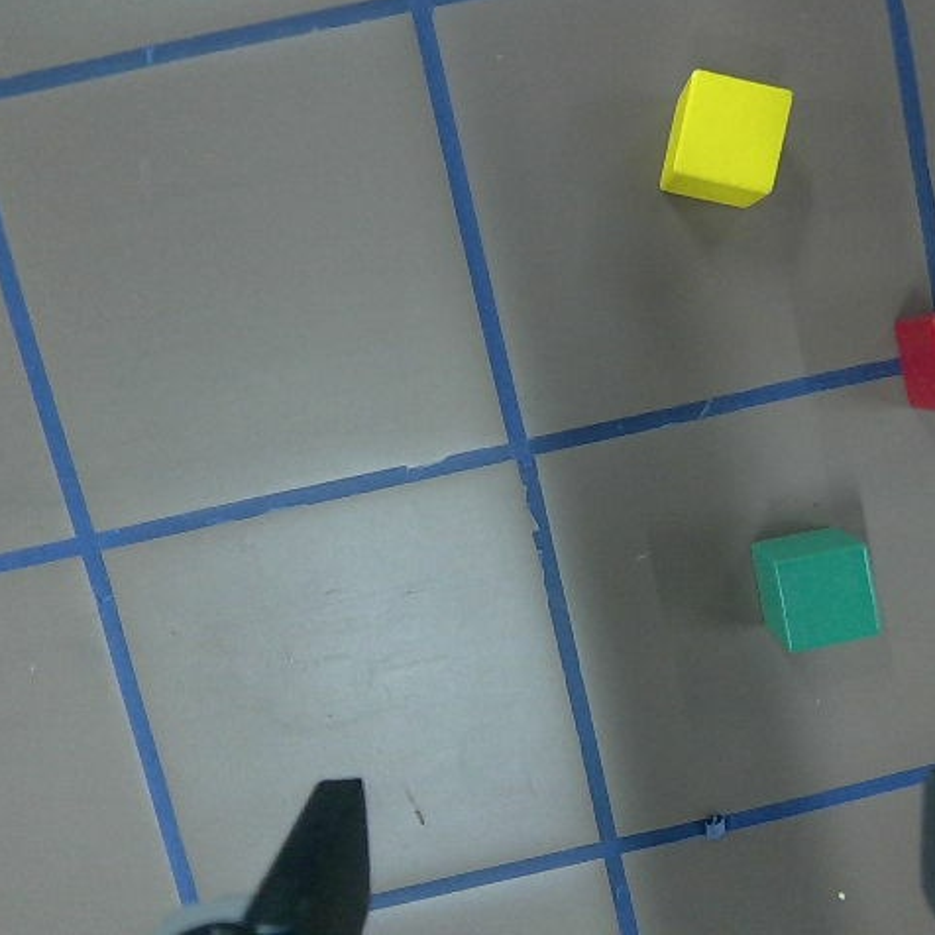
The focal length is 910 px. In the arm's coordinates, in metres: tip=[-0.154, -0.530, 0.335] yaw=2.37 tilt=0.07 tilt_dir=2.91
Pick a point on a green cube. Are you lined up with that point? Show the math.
Green cube: at (818, 592)
Where the gripper would land: (559, 522)
Offset right in the picture: about 0.130 m
Offset up in the picture: about -0.034 m
Picture right, in the arm's axes = (cos(yaw), sin(yaw)) = (cos(2.37), sin(2.37)) = (-0.717, 0.697)
Picture up, in the arm's axes = (-sin(yaw), cos(yaw)) = (-0.697, -0.717)
Move = offset right * picture right + offset up * picture up = 0.130 * (-0.717, 0.697) + (-0.034) * (-0.697, -0.717) = (-0.070, 0.115) m
Target = tip + move = (-0.154, -0.530) + (-0.070, 0.115) = (-0.224, -0.415) m
Distance to move = sqrt((-0.070)^2 + 0.115^2) = 0.135 m
Lined up (within 0.02 m)? 0.135 >= 0.02, so no
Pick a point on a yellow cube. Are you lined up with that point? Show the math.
Yellow cube: at (729, 124)
Where the gripper would land: (559, 522)
Offset right in the picture: about 0.083 m
Offset up in the picture: about 0.195 m
Picture right, in the arm's axes = (cos(yaw), sin(yaw)) = (cos(2.37), sin(2.37)) = (-0.717, 0.697)
Picture up, in the arm's axes = (-sin(yaw), cos(yaw)) = (-0.697, -0.717)
Move = offset right * picture right + offset up * picture up = 0.083 * (-0.717, 0.697) + 0.195 * (-0.697, -0.717) = (-0.195, -0.082) m
Target = tip + move = (-0.154, -0.530) + (-0.195, -0.082) = (-0.349, -0.612) m
Distance to move = sqrt((-0.195)^2 + (-0.082)^2) = 0.212 m
Lined up (within 0.02 m)? 0.212 >= 0.02, so no
